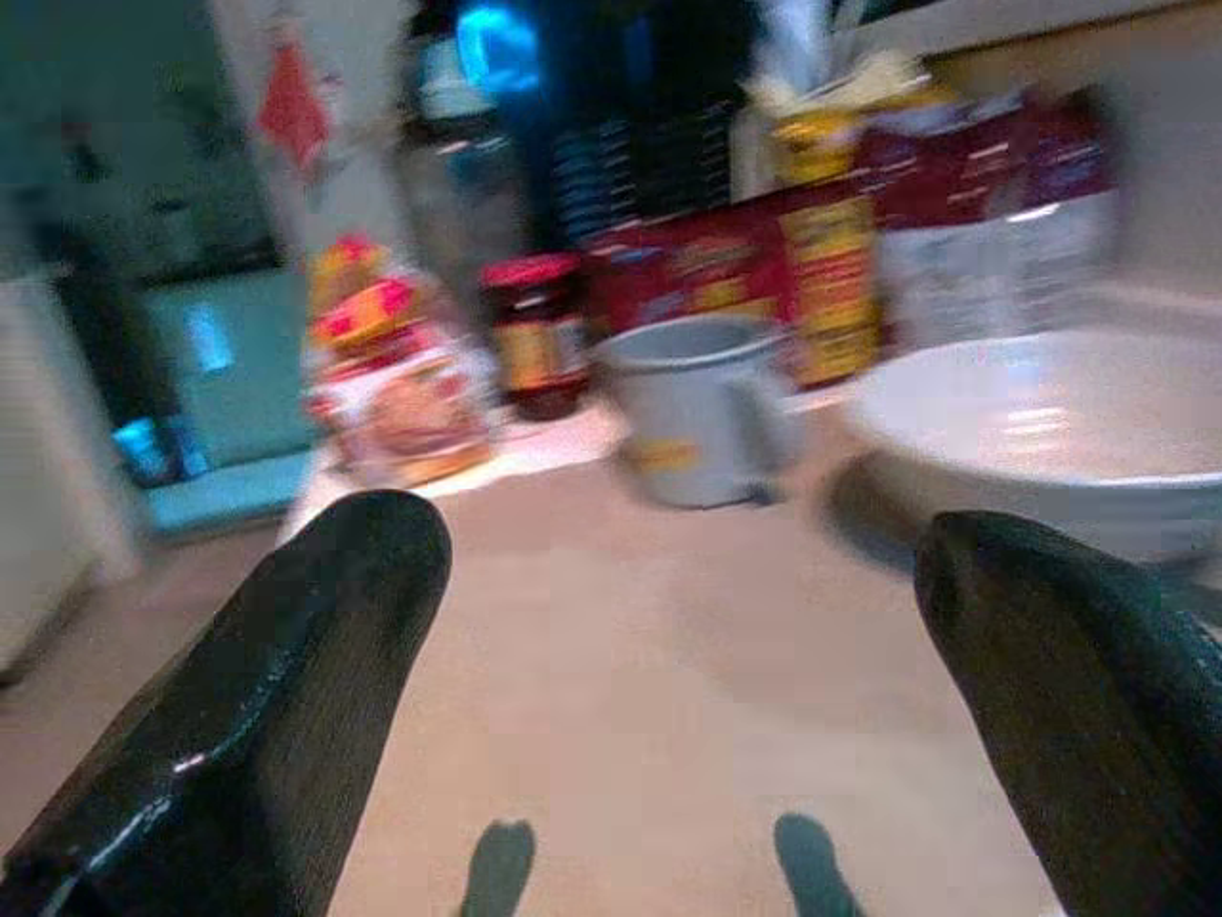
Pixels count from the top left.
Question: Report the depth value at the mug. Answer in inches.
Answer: About 13.3 inches from the camera.

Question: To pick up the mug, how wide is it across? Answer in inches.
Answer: The mug: about 3.0 inches.

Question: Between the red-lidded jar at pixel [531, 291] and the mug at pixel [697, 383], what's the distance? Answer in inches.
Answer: Somewhere around 7.9 inches.

